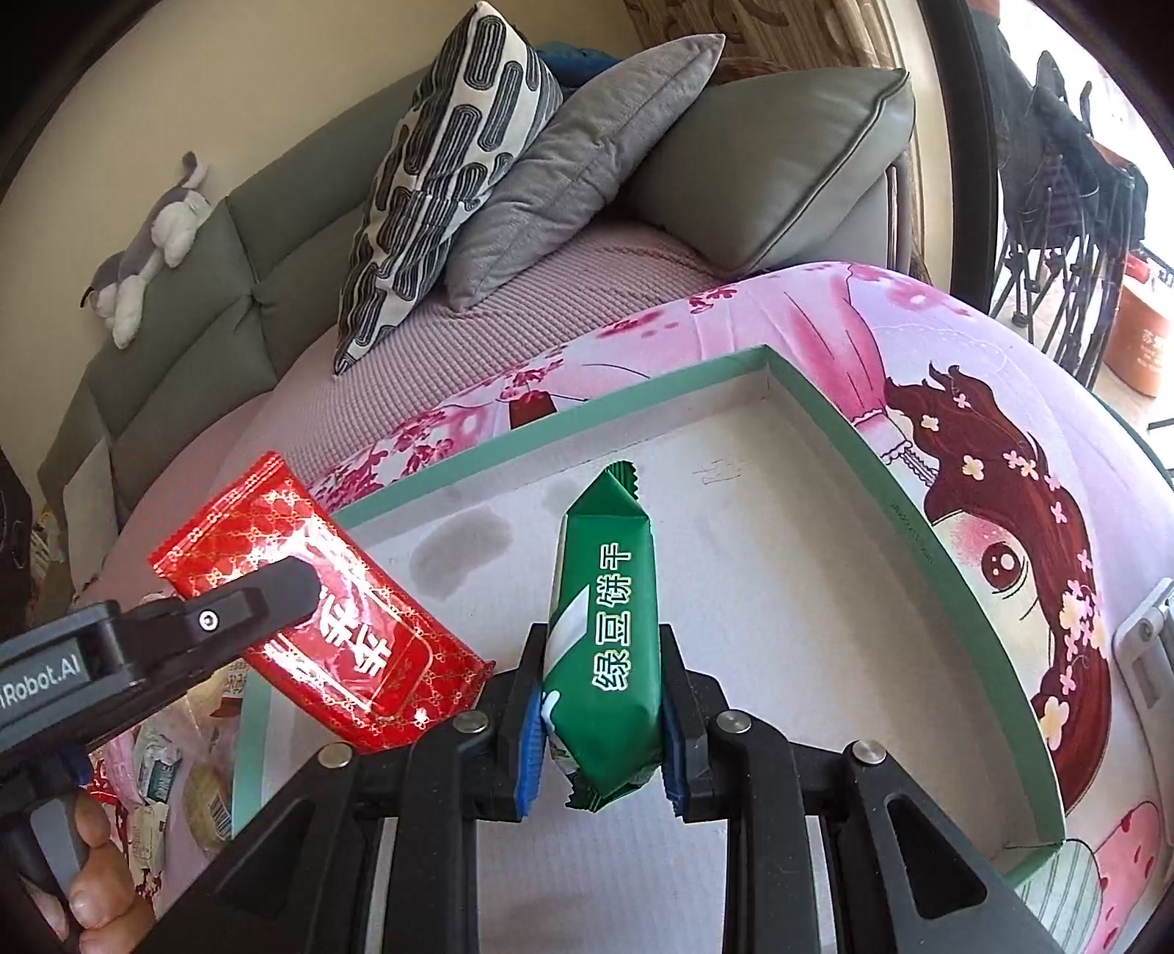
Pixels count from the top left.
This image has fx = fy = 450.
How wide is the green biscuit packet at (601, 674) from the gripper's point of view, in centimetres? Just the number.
2.5
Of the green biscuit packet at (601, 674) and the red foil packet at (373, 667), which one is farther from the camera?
red foil packet
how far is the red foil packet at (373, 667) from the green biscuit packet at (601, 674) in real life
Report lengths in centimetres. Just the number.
8.2
